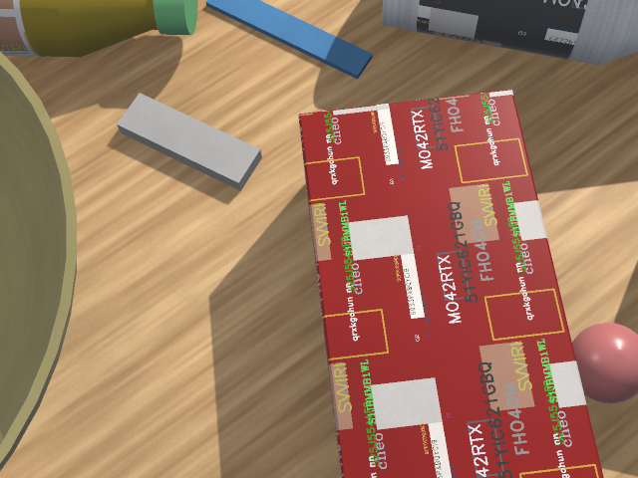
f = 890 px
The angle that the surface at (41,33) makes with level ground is 74°.
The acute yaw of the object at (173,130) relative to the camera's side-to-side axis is 29°.
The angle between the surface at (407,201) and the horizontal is 0°.
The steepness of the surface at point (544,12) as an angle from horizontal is 62°.
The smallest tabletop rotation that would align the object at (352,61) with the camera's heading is 54°.
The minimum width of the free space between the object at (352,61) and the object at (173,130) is 5 centimetres.
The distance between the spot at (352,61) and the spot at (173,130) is 8 centimetres.
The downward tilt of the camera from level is 67°.
